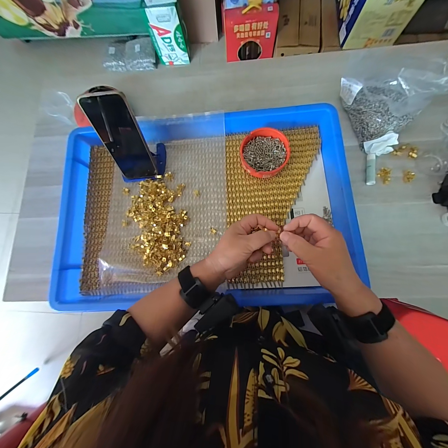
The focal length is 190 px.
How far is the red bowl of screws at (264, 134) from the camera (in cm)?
40.4
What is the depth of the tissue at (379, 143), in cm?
40.8
